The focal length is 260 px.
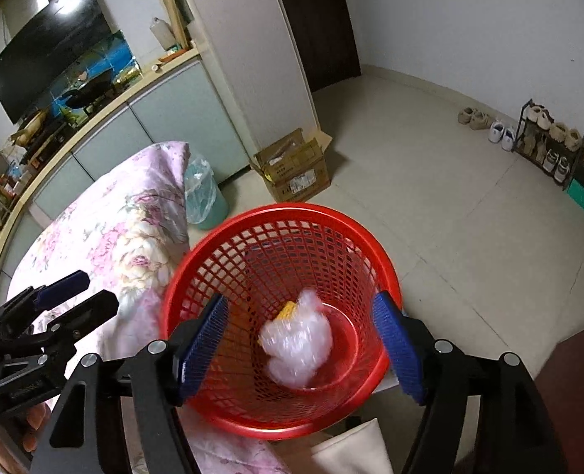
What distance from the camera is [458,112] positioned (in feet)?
4.156

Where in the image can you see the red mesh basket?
[236,259]

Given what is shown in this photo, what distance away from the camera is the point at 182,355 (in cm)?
7.2

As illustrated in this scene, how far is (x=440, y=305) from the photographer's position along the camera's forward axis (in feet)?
2.380

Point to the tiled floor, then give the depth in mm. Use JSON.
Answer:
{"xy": [448, 192], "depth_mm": 961}

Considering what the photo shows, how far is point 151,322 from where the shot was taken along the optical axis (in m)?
0.202

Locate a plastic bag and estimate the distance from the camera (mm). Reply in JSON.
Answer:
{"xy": [204, 192], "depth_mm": 1071}

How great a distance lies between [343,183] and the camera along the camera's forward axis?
116.5 centimetres

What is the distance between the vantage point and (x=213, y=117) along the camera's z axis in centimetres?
111.2

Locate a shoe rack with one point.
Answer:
[548,147]

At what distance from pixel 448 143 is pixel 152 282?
1.445m

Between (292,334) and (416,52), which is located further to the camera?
(416,52)

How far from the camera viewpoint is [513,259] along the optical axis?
69.7 centimetres

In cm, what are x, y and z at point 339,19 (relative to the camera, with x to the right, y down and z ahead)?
(37.1, -177.6, 149.1)

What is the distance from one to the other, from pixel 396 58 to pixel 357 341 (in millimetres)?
2099

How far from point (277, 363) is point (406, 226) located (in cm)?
82.5

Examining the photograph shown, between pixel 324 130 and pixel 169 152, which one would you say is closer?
pixel 169 152

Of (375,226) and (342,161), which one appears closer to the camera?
(375,226)

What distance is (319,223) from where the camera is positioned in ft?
0.769

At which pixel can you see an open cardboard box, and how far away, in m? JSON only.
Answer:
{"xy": [295, 167], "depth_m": 1.027}

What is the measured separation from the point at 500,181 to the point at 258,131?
115.6cm

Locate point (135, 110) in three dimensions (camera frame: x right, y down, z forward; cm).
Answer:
(-70.3, -55.7, 88.3)
